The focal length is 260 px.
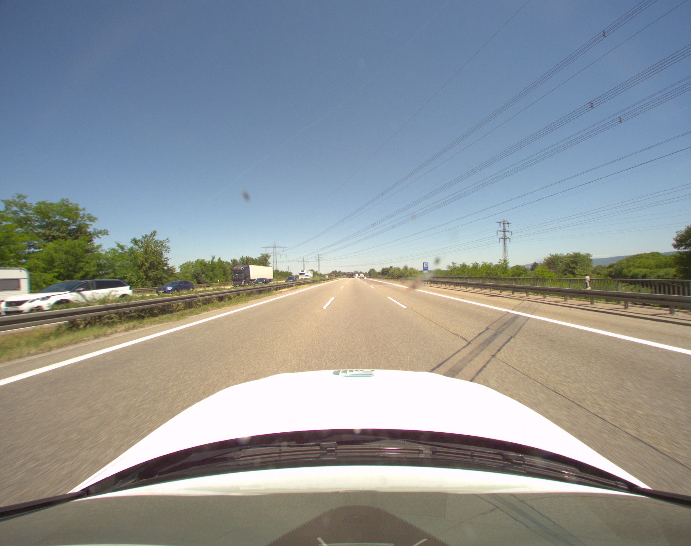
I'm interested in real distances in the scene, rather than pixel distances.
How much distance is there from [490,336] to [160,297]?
11.5m

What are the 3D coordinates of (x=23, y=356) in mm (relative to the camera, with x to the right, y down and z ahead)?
(-6572, 1688, 5193)

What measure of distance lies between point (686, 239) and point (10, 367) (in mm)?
93897

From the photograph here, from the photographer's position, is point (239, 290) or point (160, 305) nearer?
point (160, 305)

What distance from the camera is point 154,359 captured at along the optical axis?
4767 mm

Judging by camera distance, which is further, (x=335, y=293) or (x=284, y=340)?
(x=335, y=293)

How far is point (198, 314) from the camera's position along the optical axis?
10.6 metres

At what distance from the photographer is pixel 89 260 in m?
28.6

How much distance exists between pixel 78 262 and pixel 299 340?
128ft

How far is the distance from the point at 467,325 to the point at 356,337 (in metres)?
3.45

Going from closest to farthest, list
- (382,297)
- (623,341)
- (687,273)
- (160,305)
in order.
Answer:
(623,341)
(160,305)
(382,297)
(687,273)

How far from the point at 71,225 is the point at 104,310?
4011cm

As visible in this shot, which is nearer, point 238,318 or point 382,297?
point 238,318

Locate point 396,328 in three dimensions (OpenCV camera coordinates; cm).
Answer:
(128, 156, 710)

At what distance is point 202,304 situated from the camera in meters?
12.7

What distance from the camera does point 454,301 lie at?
1390 centimetres

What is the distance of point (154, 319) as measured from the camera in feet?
29.8

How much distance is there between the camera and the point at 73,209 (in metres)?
31.9

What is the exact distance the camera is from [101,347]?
5761 mm

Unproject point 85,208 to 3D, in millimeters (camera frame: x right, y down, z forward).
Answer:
(-35213, -8225, 34365)

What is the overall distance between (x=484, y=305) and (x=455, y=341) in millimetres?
7152

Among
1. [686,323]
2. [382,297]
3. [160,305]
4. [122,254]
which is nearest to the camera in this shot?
[686,323]

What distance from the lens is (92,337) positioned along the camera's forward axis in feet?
21.9
